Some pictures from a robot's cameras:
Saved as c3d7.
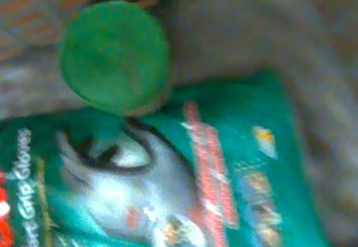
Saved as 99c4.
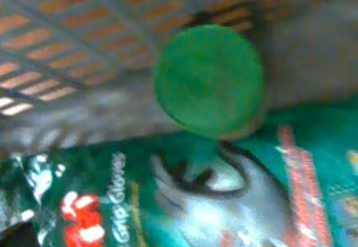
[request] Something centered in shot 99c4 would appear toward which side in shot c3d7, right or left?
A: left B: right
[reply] A
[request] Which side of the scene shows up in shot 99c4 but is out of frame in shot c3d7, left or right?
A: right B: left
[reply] B
